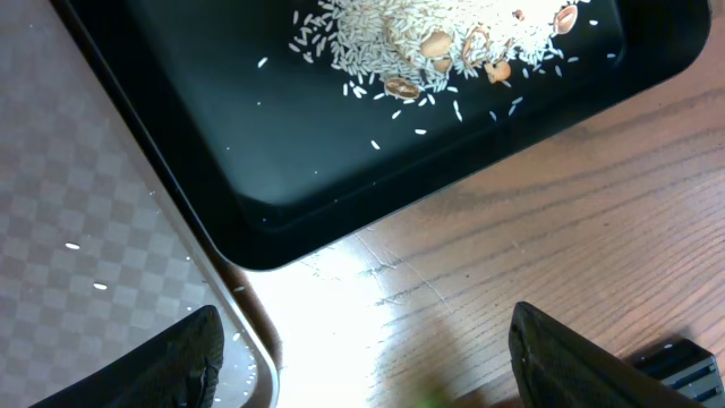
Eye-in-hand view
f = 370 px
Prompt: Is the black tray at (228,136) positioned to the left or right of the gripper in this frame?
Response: Left.

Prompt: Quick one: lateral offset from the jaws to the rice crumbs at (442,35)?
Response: Right 2 inches.

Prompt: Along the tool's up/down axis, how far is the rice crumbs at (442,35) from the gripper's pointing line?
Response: Up 3 inches.

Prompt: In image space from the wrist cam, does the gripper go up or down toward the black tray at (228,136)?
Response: Up.

